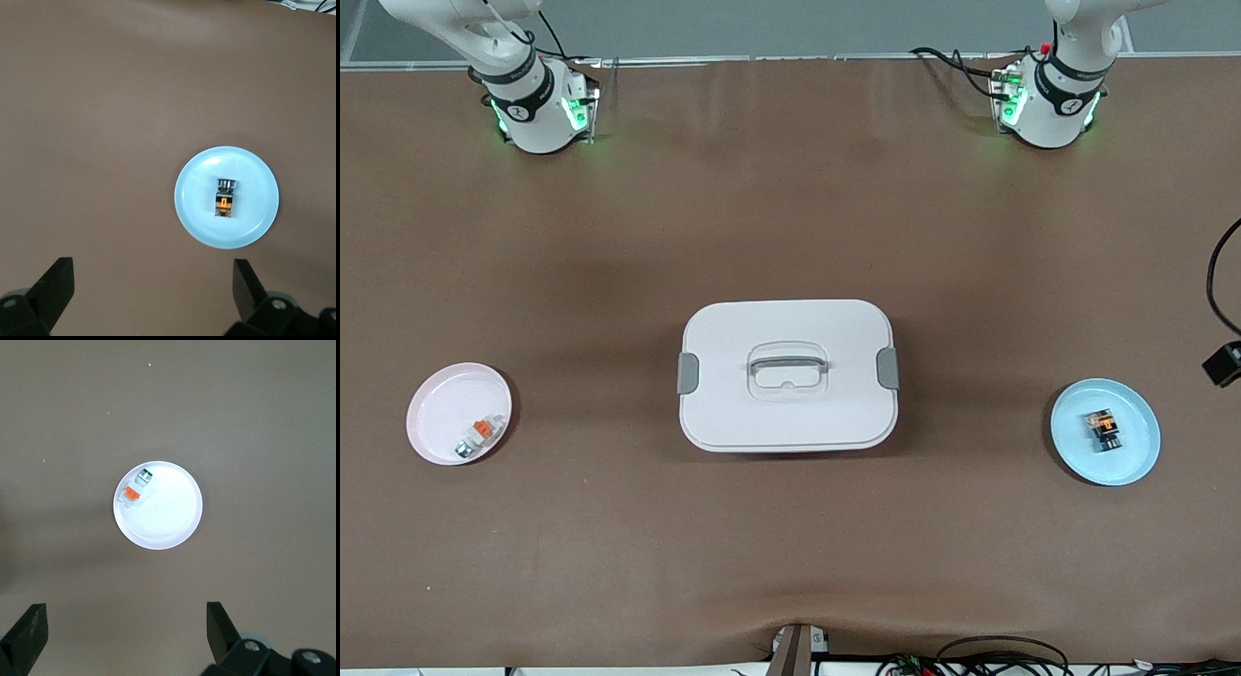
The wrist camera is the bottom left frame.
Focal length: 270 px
In the tool frame, what's the up-or-down component of the offset to the connector located at (131, 493) from the tool axis (cm)?
4.7 cm up
Would the connector located at (131, 493) remain out ahead of the end effector after it moves 80 cm forward? (Y/N)
N
